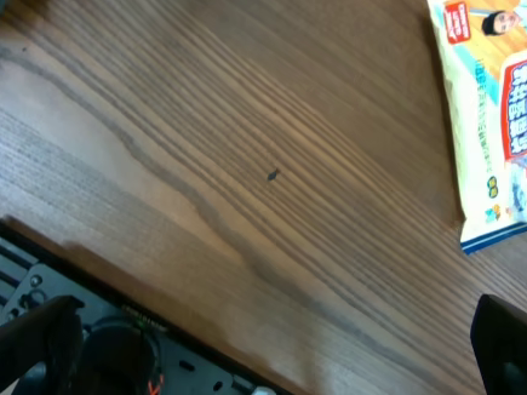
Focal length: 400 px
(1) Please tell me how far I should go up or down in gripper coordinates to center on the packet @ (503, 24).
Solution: up 47 mm
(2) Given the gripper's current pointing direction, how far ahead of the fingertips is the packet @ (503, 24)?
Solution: 238 mm
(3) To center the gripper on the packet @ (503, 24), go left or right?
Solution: right
